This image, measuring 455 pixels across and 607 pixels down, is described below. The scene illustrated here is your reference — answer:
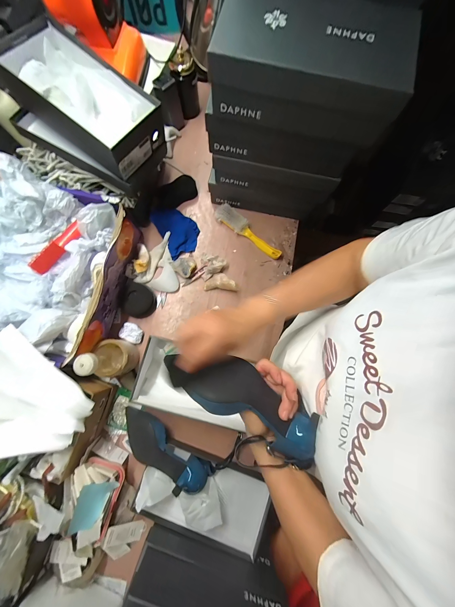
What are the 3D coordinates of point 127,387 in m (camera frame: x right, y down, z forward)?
(-0.264, 0.222, 0.596)

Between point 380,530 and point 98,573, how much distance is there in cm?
70.8

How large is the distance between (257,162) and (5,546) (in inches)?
35.87

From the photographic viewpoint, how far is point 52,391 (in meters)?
0.465

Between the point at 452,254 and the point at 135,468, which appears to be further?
the point at 135,468

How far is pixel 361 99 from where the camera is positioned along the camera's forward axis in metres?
0.337

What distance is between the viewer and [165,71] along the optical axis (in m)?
0.630

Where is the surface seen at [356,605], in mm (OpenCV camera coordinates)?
(119, 278, 207)

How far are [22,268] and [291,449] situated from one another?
654mm

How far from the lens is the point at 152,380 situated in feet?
1.910

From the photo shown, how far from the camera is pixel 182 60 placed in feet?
2.021

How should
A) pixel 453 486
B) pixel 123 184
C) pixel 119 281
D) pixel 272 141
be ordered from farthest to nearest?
pixel 119 281
pixel 123 184
pixel 272 141
pixel 453 486

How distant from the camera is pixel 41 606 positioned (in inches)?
17.37

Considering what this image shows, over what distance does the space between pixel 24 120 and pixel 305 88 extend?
628mm

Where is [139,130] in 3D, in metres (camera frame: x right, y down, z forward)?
(-0.206, -0.407, 0.529)

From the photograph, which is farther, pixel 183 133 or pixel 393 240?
pixel 183 133

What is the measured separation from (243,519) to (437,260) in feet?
2.224

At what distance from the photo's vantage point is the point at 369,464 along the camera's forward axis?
19.7cm

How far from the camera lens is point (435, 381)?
6.96 inches

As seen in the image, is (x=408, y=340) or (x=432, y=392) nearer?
(x=432, y=392)

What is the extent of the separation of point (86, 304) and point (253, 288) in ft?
1.415

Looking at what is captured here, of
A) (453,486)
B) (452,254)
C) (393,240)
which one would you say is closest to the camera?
(453,486)

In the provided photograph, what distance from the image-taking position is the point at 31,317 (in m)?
0.494
